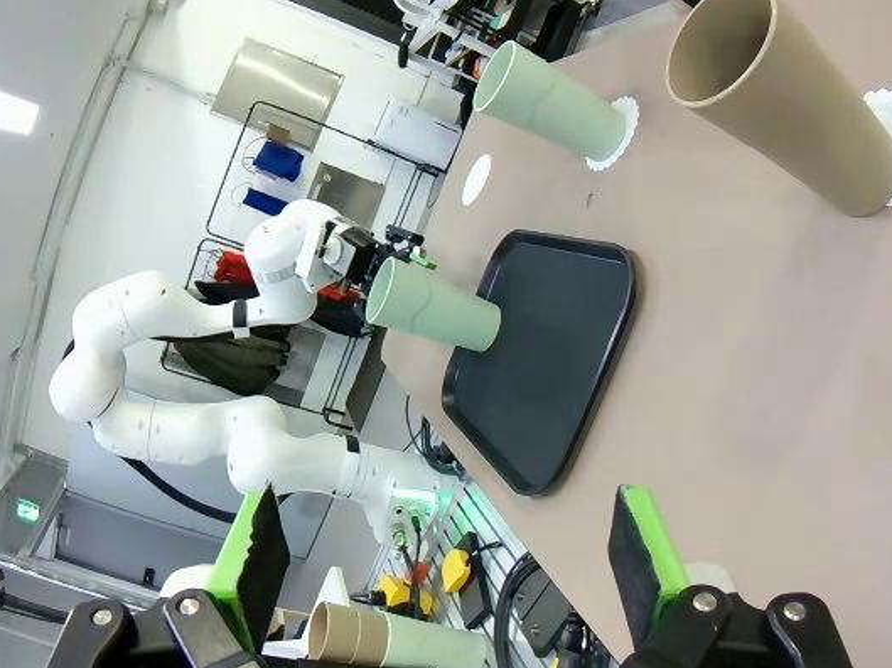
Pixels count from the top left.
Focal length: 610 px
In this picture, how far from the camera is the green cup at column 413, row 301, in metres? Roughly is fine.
0.72 m from the camera.

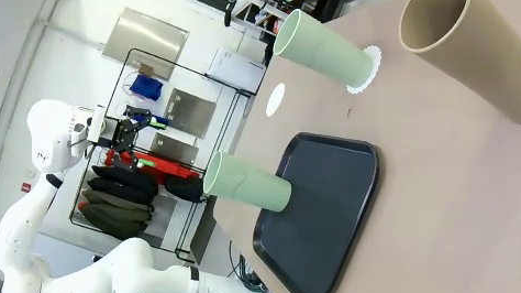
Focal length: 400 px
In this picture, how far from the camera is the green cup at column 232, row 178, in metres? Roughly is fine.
0.72 m from the camera.

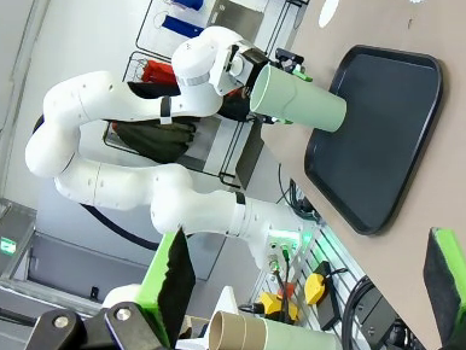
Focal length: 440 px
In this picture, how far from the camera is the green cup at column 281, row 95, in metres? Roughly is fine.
0.72 m from the camera.

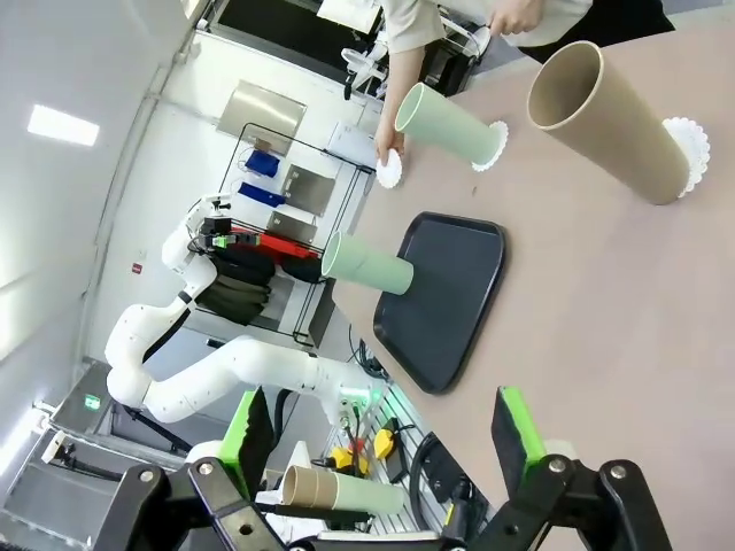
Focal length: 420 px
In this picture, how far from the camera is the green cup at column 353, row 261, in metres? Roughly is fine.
0.72 m from the camera.

